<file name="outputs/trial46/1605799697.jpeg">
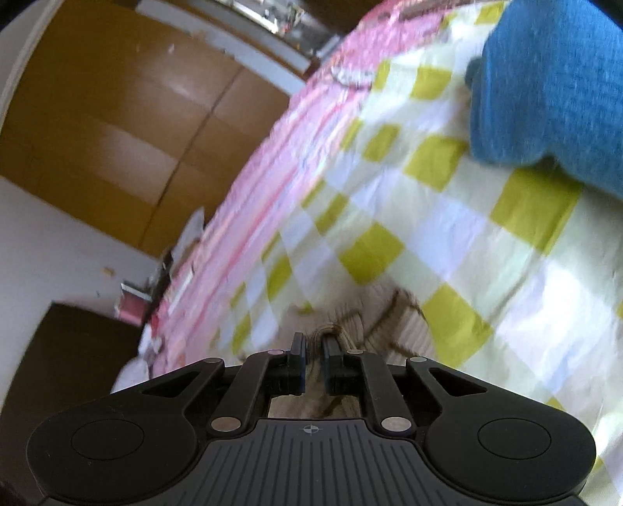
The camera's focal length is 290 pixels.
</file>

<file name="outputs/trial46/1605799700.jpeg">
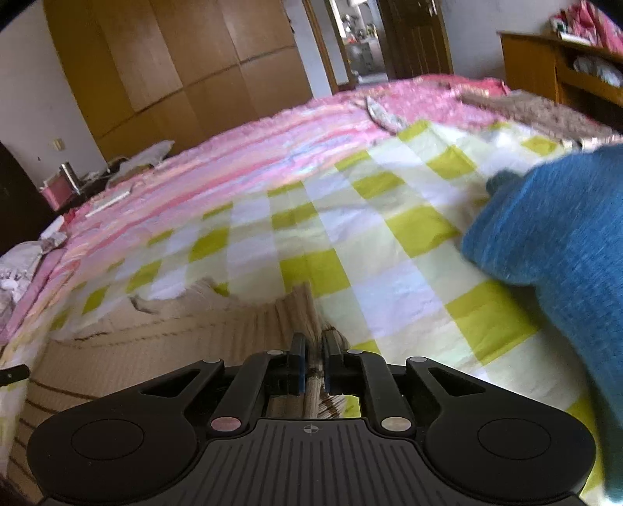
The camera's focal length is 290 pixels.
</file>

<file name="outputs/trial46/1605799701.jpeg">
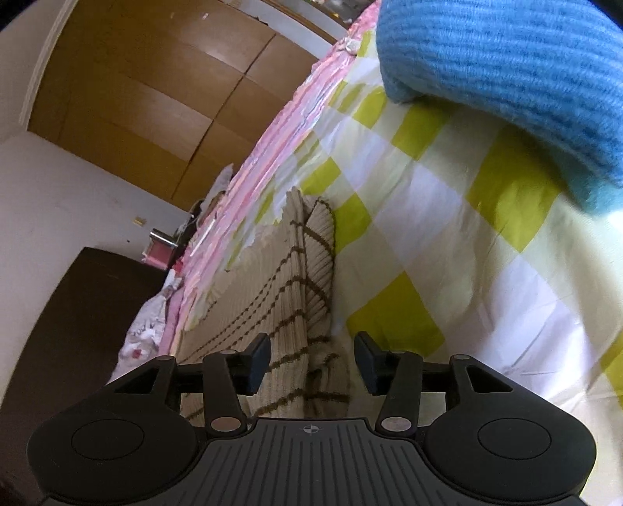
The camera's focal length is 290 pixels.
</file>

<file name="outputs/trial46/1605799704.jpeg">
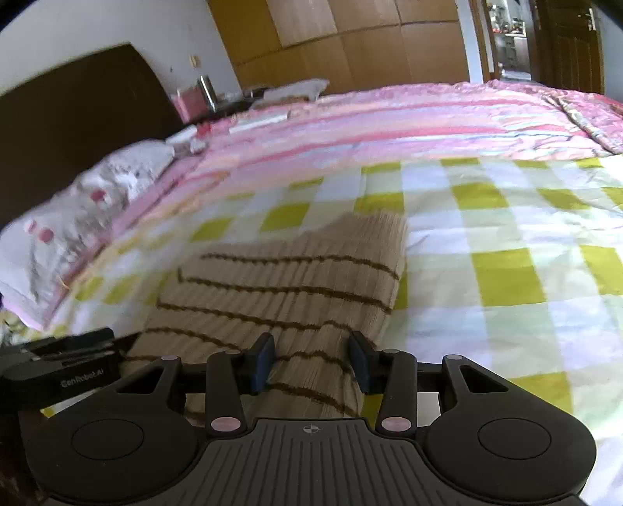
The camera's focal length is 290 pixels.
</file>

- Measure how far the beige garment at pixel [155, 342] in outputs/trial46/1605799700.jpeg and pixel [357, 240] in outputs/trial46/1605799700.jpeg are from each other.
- 21.4 centimetres.
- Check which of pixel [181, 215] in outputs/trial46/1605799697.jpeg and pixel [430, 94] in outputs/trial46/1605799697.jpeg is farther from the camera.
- Pixel [181, 215] in outputs/trial46/1605799697.jpeg.
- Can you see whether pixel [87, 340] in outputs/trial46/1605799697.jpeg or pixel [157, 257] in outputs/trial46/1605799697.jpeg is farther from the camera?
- Pixel [157, 257] in outputs/trial46/1605799697.jpeg.
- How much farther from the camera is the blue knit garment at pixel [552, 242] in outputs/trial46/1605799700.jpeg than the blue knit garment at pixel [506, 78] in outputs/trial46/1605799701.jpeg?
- 5.9 centimetres.
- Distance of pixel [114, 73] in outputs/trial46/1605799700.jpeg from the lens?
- 135.7 centimetres.
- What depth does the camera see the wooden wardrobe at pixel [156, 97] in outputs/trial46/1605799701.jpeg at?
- 171.8 centimetres.
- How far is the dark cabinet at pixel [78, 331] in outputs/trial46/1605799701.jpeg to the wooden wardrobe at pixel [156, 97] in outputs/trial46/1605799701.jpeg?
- 177.2 centimetres.
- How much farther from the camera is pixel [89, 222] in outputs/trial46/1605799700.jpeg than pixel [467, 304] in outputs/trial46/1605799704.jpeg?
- 58.8 centimetres.
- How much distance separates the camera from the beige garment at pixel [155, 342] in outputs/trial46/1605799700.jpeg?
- 23.3 centimetres.
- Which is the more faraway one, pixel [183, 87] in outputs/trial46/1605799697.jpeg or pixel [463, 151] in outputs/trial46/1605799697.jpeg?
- Pixel [183, 87] in outputs/trial46/1605799697.jpeg.
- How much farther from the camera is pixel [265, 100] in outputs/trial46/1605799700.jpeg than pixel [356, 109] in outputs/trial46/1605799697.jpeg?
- 136.1 centimetres.
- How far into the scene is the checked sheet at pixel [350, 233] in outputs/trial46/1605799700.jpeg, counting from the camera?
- 28.6 centimetres.
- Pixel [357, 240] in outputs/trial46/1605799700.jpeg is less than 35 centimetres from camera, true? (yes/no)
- Yes.
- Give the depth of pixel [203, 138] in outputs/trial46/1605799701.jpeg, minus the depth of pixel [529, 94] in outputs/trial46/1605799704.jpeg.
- 144.1 centimetres.
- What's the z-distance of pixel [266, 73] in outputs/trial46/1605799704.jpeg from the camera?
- 177.2 centimetres.
